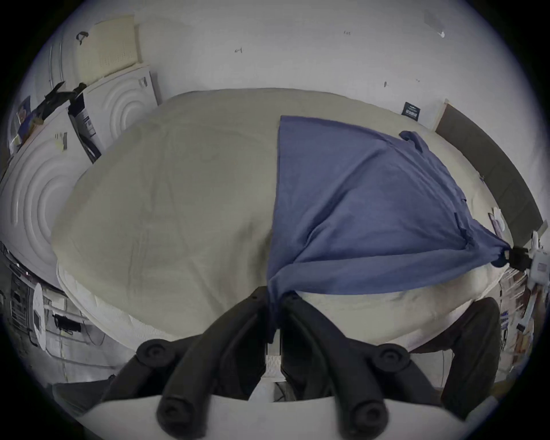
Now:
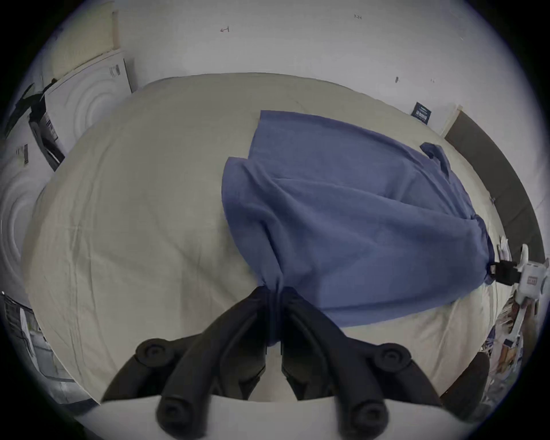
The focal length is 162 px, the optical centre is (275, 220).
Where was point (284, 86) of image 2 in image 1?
[291, 99]
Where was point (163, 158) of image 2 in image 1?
[224, 141]
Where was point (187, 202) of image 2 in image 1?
[248, 158]
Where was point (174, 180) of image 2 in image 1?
[236, 150]
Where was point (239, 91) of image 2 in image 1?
[259, 104]
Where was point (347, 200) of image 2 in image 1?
[334, 157]
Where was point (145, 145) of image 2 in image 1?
[204, 135]
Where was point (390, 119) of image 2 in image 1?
[376, 118]
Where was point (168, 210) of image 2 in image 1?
[237, 161]
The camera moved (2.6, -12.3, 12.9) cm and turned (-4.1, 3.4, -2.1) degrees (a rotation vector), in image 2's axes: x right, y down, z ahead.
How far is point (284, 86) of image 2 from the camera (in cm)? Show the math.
Match in image 1: (291, 99)
Lens distortion: too large to triangulate
Depth ~ 41.6 cm
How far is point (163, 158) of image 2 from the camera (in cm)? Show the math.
Match in image 1: (224, 141)
Lens distortion: too large to triangulate
Depth ~ 18.1 cm
